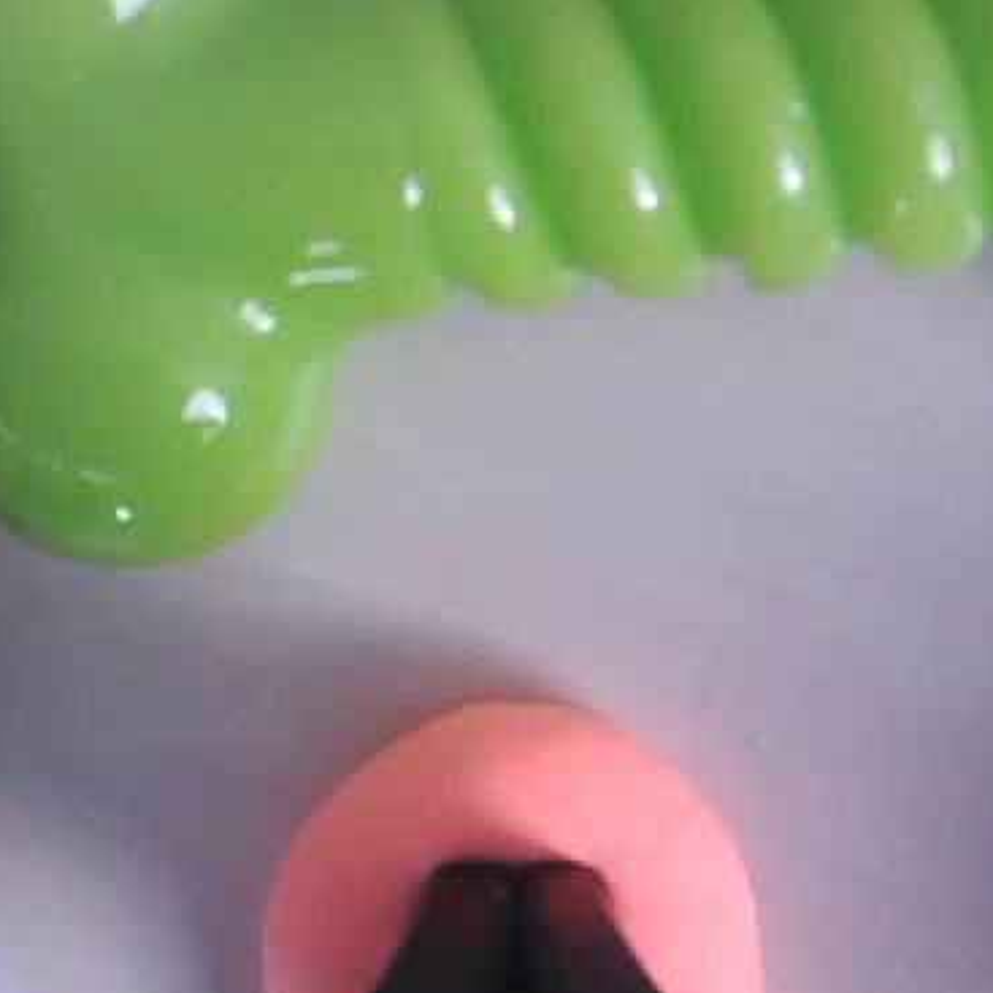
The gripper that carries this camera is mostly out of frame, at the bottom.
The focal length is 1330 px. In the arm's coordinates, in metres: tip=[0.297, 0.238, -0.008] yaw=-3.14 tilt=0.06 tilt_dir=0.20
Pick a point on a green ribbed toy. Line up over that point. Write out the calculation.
Green ribbed toy: at (231, 182)
Going straight down, the gripper lands at: (523, 891)
Offset right in the image ≈ -0.021 m
Offset up in the image ≈ 0.067 m
Image right, in the arm's axes = (cos(yaw), sin(yaw)) = (cos(-3.14), sin(-3.14)) = (-1.000, -0.002)
Image up, in the arm's axes = (-sin(yaw), cos(yaw)) = (0.002, -1.000)
Move = offset right * image right + offset up * image up = -0.021 * (-1.000, -0.002) + 0.067 * (0.002, -1.000) = (0.021, -0.067) m
New position = tip + move = (0.297, 0.238) + (0.021, -0.067) = (0.318, 0.171) m
Distance to move = sqrt(0.021^2 + (-0.067)^2) = 0.070 m
Lined up before moving (within 0.02 m)? 0.070 >= 0.02, so no
